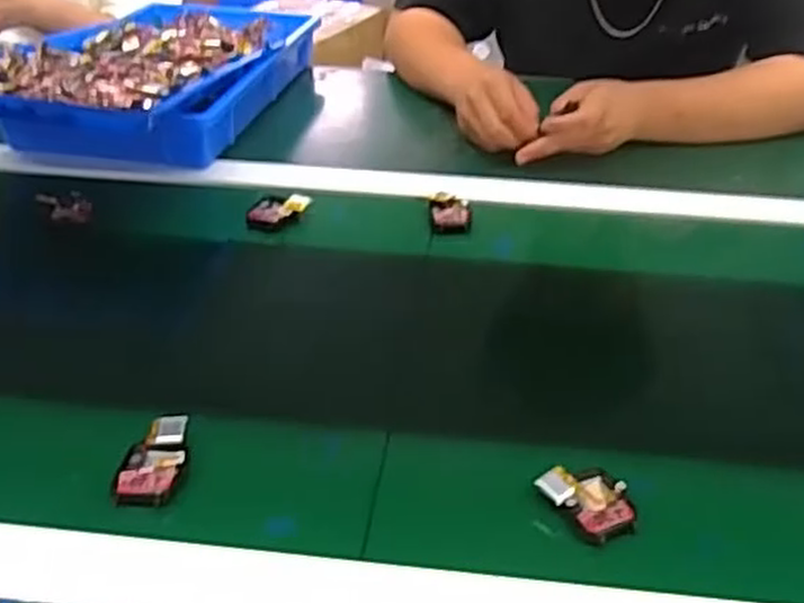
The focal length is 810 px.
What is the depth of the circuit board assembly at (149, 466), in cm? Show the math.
Opposite edges: (181, 414), (132, 504)
True span ≈ 6.2 cm
Span in the image = √((181 - 132)² + (504 - 414)²) = 102 px
Depth = focal length · true span / span in the image = 810 · 6.2 / 102 = 49.2 cm
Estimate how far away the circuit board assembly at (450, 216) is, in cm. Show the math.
Opposite edges: (428, 213), (472, 213)
True span ≈ 4.1 cm
Span in the image = 472 - 428 = 44 px
Depth = focal length · true span / span in the image = 810 · 4.1 / 44 = 75.5 cm
